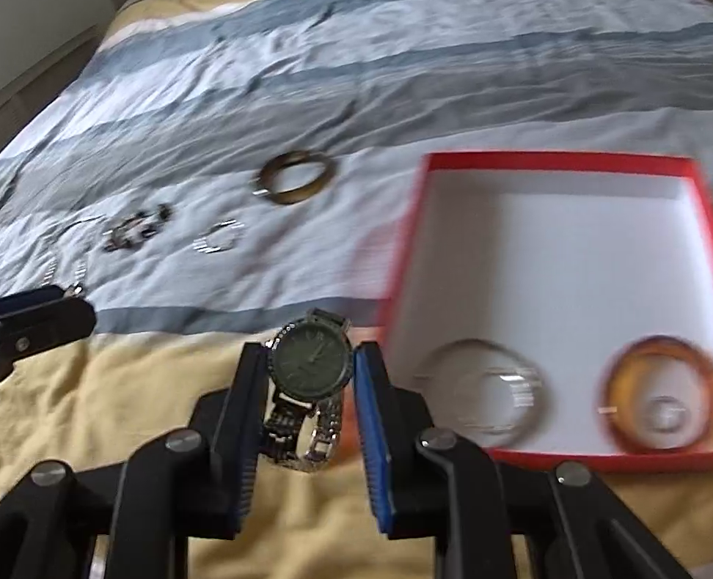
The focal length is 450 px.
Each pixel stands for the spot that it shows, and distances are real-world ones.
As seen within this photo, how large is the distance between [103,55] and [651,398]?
159.6 centimetres

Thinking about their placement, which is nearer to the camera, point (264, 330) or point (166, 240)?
point (264, 330)

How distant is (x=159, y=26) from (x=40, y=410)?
1330 mm

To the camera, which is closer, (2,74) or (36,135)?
(36,135)

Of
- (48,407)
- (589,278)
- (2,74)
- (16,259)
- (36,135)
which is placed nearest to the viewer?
(589,278)

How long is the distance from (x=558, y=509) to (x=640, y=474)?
165mm

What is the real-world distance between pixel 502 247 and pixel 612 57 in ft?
1.21

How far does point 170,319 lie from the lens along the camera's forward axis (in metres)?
0.32

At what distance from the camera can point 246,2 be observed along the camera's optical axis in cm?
111.9

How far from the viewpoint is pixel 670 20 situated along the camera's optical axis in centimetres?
49.8

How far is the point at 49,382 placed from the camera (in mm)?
300

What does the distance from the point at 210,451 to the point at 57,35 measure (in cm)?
227.6

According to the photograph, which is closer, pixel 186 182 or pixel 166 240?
pixel 166 240

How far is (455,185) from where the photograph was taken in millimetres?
325

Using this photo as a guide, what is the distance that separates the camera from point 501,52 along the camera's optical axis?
0.51m

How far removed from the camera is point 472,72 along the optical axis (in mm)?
481

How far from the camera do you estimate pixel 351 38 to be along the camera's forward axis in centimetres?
67.1

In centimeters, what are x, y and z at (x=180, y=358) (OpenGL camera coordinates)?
(-12.1, -5.0, -29.5)

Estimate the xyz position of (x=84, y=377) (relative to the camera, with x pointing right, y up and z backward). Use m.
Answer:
(-0.207, -0.074, -0.300)

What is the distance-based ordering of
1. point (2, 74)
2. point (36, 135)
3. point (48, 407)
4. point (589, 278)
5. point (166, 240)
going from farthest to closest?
point (2, 74)
point (36, 135)
point (166, 240)
point (48, 407)
point (589, 278)

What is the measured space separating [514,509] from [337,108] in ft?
1.62

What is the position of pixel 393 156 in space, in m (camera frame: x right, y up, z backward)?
(0.035, 0.121, -0.399)

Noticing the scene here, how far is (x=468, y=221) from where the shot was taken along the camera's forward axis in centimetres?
31.6
